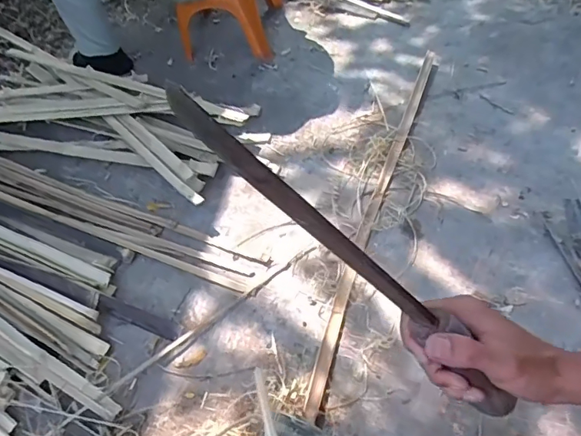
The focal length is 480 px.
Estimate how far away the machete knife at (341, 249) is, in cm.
35.6
